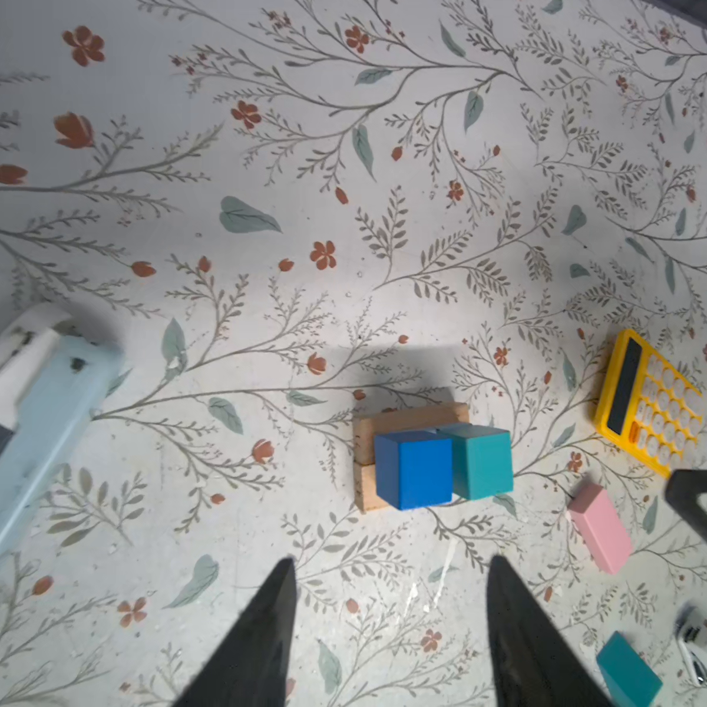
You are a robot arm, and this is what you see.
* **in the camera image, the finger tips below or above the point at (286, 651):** Above.
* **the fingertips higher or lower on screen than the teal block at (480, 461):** Lower.
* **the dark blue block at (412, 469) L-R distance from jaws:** 0.012 m right.
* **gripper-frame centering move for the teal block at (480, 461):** 0.048 m right, then 0.051 m down.
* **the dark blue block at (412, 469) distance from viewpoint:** 0.189 m.
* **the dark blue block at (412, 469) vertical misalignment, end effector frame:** 0.043 m down.
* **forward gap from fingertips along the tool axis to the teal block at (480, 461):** 0.098 m.
